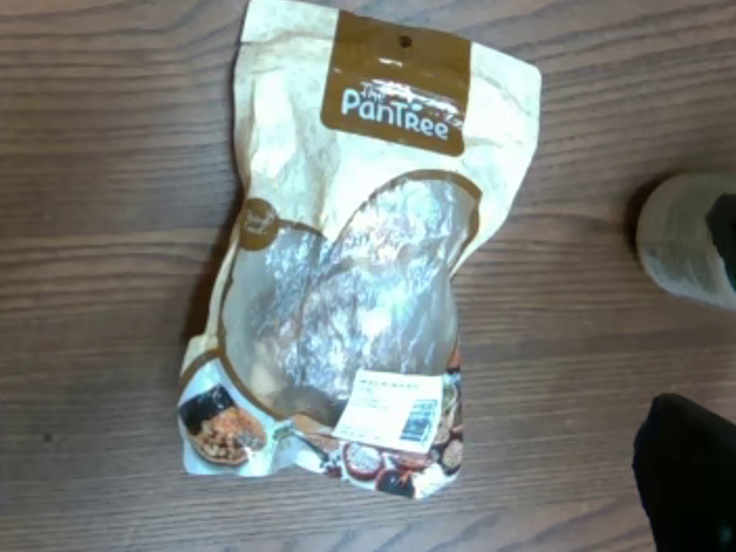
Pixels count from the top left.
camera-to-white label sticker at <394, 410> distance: 313 millimetres.
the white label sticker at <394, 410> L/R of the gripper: Right.
